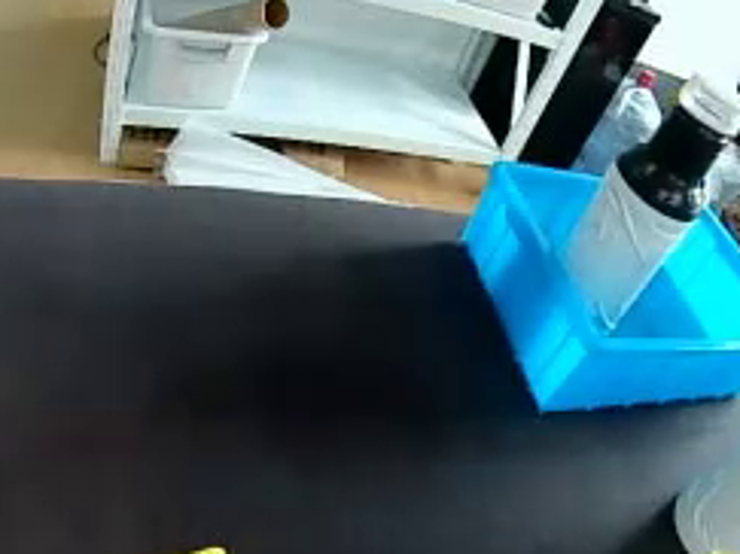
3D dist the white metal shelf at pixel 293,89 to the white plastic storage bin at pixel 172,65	39.5 cm
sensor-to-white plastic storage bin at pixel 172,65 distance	130.1 cm
